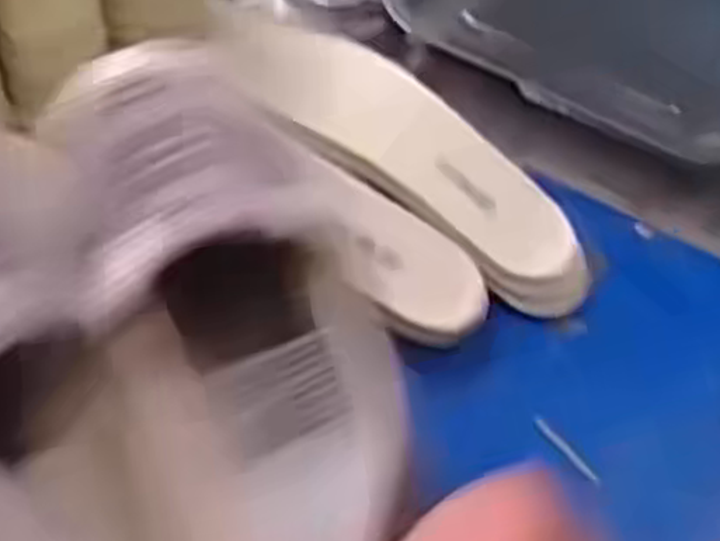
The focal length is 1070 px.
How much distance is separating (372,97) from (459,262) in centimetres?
12.4

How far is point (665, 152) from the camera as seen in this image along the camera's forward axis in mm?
695

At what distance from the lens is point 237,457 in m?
0.34

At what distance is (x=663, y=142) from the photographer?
697mm

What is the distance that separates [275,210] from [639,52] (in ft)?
1.64

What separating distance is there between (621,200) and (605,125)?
5.2 centimetres

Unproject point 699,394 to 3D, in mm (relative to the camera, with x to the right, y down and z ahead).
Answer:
(209, 75, 655)

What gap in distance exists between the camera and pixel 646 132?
2.307 ft

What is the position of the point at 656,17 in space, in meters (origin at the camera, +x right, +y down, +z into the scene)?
(0.220, -0.187, 0.771)

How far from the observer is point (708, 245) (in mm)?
683

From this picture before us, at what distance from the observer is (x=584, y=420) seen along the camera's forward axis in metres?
0.71

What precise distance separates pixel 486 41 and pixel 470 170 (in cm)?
14.5

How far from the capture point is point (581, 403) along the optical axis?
709mm

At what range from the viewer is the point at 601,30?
30.07 inches

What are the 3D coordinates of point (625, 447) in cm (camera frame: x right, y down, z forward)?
(17.1, 11.3, 69.0)

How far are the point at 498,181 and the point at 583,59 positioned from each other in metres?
0.16

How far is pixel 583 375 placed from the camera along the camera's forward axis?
708mm
